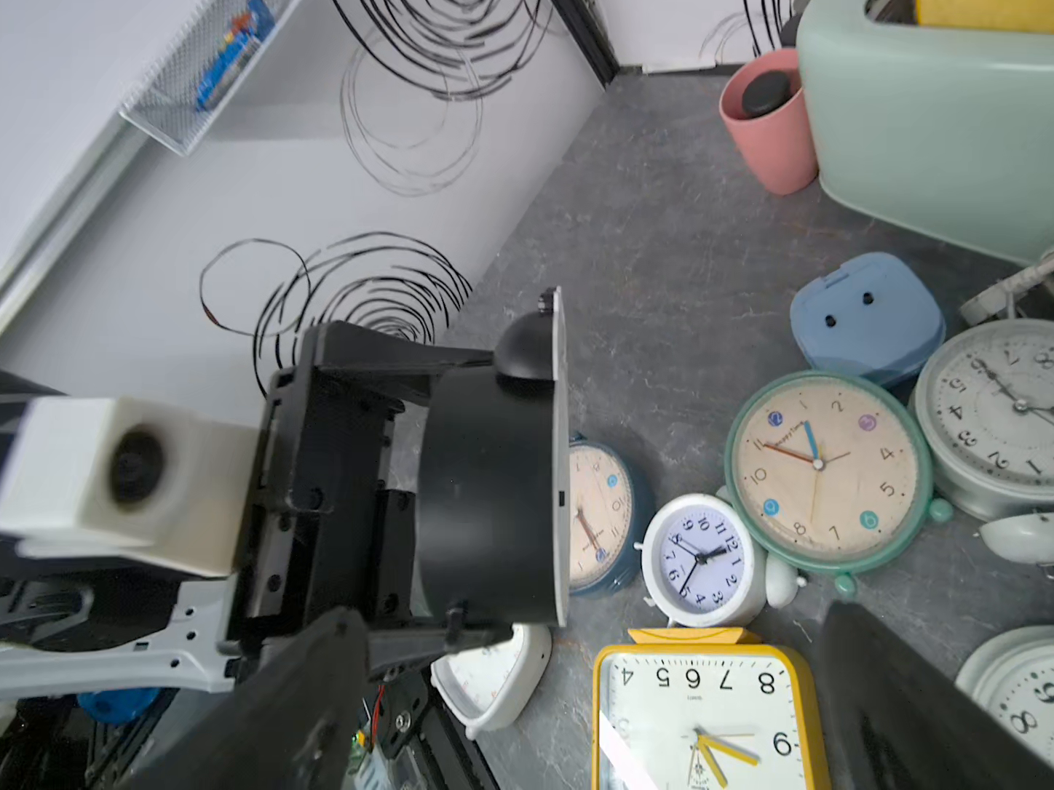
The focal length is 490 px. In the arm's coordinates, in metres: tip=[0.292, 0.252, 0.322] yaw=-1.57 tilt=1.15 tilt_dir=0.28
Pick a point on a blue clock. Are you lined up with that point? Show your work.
Blue clock: pixel (610, 497)
Spot straight below the gripper: (849, 692)
Offset right in the image ≈ -0.153 m
Offset up in the image ≈ 0.133 m
Image right, in the arm's axes = (cos(yaw), sin(yaw)) = (cos(-1.57), sin(-1.57)) = (0.001, -1.000)
Image up, in the arm's axes = (-sin(yaw), cos(yaw)) = (1.000, 0.001)
Move = offset right × image right + offset up × image up = -0.153 × (0.001, -1.000) + 0.133 × (1.000, 0.001) = (0.133, 0.153) m
Goal = tip + move = (0.292, 0.252) + (0.133, 0.153) = (0.425, 0.405) m
Distance to move = √(0.133² + 0.153²) = 0.203 m
Lined up (within 0.02 m)? 0.203 ≥ 0.02, so no
